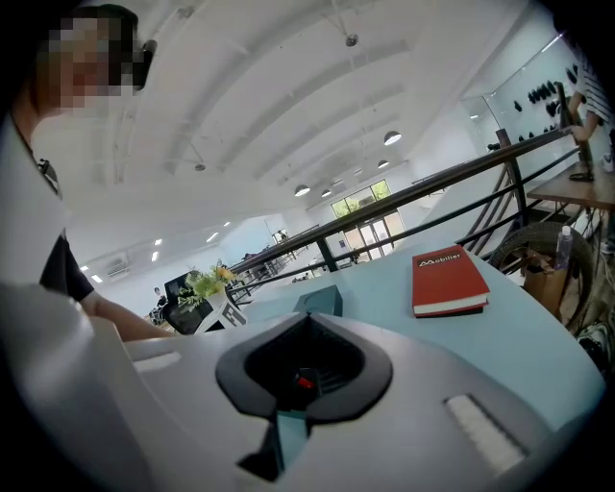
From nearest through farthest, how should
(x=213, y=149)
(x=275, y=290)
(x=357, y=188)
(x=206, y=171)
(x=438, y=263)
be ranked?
1. (x=438, y=263)
2. (x=275, y=290)
3. (x=213, y=149)
4. (x=206, y=171)
5. (x=357, y=188)

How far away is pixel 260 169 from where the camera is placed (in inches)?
176.74

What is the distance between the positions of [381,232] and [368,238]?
0.85 meters

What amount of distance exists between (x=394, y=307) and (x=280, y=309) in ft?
1.77

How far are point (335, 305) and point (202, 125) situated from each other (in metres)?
3.60

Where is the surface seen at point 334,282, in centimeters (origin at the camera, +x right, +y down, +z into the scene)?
(12.4, 20.3, 71.3)

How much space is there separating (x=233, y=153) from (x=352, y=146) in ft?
13.95

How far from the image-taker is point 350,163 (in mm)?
5832

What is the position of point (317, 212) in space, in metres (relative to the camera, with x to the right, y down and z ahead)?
(0.346, -1.387, 6.783)

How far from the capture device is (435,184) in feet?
1.96

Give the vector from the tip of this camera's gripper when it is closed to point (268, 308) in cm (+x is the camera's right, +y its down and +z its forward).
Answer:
(-22.6, 32.2, 64.5)

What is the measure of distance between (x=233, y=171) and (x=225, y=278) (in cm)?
458.8

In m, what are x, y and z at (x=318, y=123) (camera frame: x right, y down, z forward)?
(0.233, -3.363, 3.435)

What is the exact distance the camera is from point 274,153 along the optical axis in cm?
398.4

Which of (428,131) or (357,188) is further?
(357,188)

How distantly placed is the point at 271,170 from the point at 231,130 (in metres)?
2.30

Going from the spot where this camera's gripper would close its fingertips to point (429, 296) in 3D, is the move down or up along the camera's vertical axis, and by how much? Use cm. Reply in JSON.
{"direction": "down", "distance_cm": 7.0}

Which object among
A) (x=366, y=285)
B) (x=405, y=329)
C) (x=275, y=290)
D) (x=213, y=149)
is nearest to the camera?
(x=405, y=329)

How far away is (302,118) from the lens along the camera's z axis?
3.09 meters

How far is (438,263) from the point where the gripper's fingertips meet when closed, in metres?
0.44

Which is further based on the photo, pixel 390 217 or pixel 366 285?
pixel 390 217

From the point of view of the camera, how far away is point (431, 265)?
35.0 cm

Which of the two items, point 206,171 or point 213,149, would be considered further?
point 206,171

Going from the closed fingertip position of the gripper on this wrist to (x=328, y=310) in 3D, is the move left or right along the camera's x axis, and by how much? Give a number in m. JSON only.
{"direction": "right", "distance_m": 0.057}

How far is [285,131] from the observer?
330.8 centimetres

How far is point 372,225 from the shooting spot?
23.611 ft

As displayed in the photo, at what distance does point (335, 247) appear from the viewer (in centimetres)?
696.9
